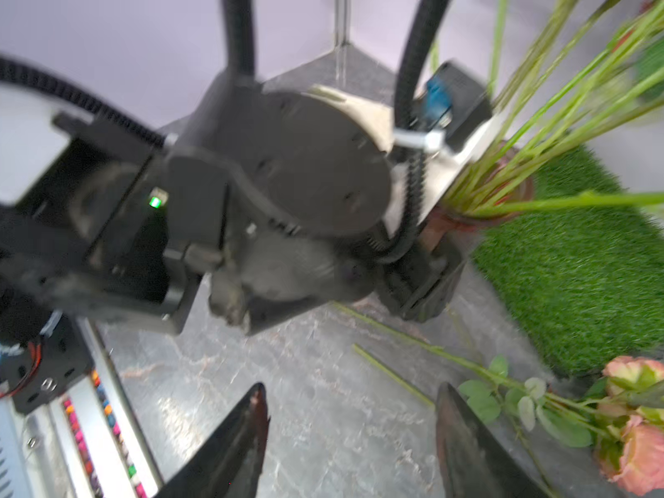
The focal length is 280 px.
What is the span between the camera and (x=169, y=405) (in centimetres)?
32.9

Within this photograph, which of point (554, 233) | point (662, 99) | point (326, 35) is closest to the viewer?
point (662, 99)

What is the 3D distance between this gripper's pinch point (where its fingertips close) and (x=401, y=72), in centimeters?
11.5

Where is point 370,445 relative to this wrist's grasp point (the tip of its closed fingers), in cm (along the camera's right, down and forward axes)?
(3.7, 15.0, 21.1)

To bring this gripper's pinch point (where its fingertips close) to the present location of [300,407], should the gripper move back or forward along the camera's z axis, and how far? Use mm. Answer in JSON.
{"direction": "forward", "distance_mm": 229}

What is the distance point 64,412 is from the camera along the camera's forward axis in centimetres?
32.7

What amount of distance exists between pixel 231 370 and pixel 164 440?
8.7 centimetres

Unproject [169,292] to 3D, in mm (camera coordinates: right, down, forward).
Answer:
(-72, 18, 129)

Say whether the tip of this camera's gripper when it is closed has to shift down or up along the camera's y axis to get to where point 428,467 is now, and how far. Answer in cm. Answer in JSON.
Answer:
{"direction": "down", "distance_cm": 16.8}

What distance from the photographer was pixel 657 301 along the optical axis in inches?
14.23

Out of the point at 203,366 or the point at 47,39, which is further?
the point at 47,39

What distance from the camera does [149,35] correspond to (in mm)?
485

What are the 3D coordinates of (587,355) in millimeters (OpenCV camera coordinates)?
(323, 126, 337)

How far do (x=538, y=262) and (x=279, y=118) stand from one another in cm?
45.1

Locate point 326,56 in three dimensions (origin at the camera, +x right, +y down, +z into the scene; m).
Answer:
(-0.012, -0.464, 0.715)

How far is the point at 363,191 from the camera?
0.297 ft

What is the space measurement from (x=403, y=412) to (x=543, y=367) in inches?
7.57

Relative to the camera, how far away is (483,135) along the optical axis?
5.64 inches

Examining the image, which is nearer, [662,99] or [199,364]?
[662,99]

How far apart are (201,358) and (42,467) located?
0.164 metres

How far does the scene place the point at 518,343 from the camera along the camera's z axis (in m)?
0.358

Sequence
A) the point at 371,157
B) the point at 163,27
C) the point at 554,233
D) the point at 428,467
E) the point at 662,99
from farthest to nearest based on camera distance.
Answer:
1. the point at 163,27
2. the point at 554,233
3. the point at 428,467
4. the point at 662,99
5. the point at 371,157

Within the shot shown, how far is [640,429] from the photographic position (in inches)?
10.40

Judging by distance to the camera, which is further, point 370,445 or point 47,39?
point 47,39

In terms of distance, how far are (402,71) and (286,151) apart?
0.058 meters

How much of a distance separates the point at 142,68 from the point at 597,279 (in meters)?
0.798

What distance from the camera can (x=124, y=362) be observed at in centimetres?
35.2
